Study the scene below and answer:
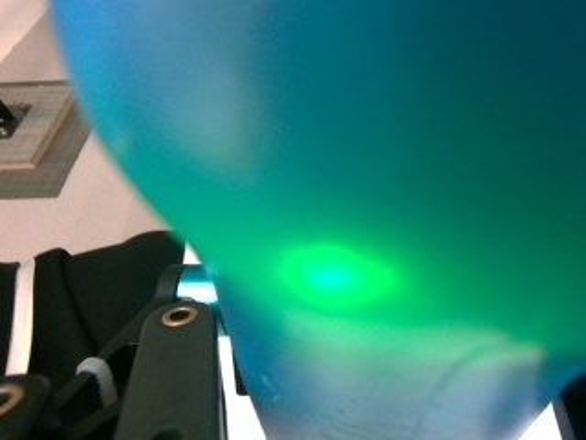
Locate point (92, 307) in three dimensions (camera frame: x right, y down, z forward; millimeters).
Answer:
(-158, 69, 328)

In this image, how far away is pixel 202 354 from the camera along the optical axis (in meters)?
0.067

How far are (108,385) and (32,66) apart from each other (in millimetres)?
2429

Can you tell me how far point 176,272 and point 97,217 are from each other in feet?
4.743

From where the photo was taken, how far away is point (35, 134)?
1.709m

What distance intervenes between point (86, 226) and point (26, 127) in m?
0.690

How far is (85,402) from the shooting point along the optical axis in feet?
0.228

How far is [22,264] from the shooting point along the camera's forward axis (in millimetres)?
369

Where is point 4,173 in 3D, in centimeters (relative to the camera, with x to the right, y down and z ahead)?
(-107.7, -17.5, 158.4)

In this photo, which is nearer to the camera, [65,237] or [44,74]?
[65,237]

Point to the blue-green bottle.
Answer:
(418, 184)

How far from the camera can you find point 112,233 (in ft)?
4.409

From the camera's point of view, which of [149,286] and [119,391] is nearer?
[119,391]

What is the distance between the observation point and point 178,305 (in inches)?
3.16

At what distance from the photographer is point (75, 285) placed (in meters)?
0.346

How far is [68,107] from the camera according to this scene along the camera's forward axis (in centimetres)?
182.8

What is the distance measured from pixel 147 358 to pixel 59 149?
1.838 metres

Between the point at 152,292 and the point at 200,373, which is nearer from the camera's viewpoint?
the point at 200,373
